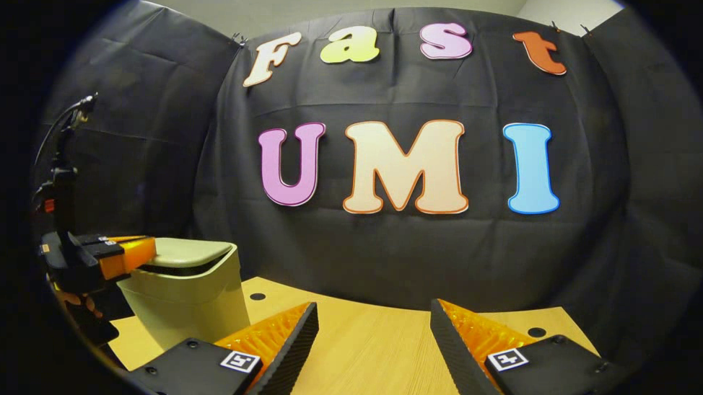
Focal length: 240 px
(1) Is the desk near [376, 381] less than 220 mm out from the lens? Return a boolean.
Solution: False
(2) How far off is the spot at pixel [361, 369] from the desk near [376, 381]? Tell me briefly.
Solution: Around 48 mm, point to point.
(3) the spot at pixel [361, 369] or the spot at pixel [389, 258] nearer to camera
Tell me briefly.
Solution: It's the spot at pixel [361, 369].
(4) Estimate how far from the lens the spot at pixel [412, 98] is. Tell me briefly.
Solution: About 639 mm from the camera.
